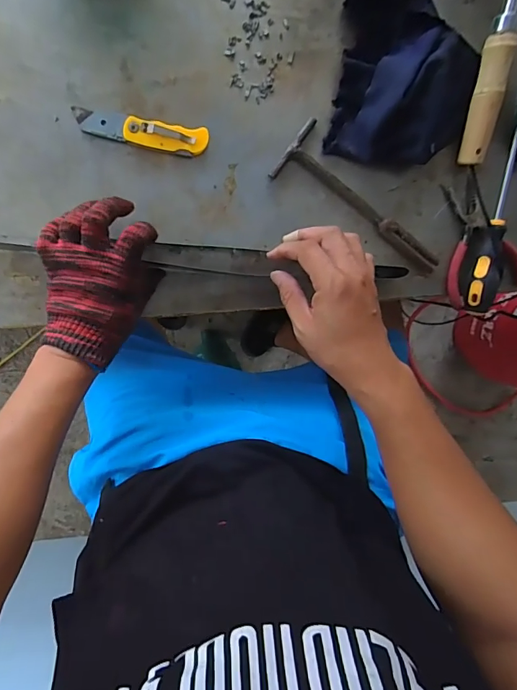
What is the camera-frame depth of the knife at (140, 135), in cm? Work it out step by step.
Edge pixels: (76, 121), (208, 143)
True size across the line of sight ≈ 14.4 cm
Size in pixels = √((208 − 76)² + (143 − 121)²) = 134 px
Focal length ≈ 410 px
Depth = focal length × true size ÷ size in pixels = 410 × 14.4 ÷ 134 = 44.1 cm
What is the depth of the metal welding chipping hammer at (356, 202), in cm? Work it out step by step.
Edge pixels: (281, 157), (438, 262)
True size across the line of sight ≈ 21.9 cm
Size in pixels = √((438 − 281)² + (262 − 157)²) = 189 px
Depth = focal length × true size ÷ size in pixels = 410 × 21.9 ÷ 189 = 47.5 cm
